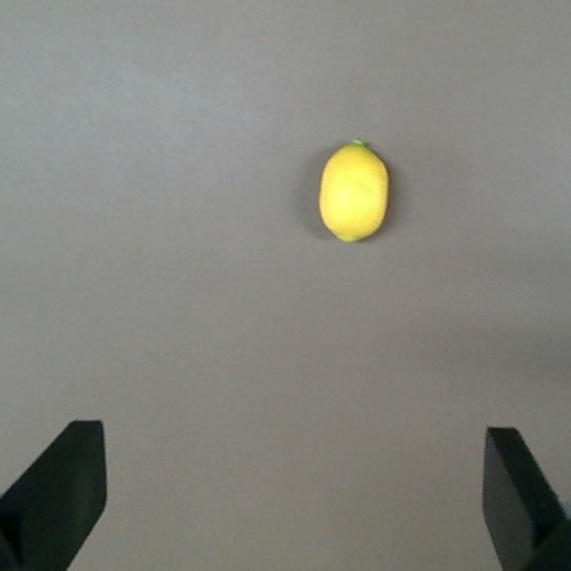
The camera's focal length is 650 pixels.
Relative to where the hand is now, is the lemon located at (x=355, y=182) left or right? The answer is right.
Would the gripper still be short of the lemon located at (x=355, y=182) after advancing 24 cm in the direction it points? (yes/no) Yes.
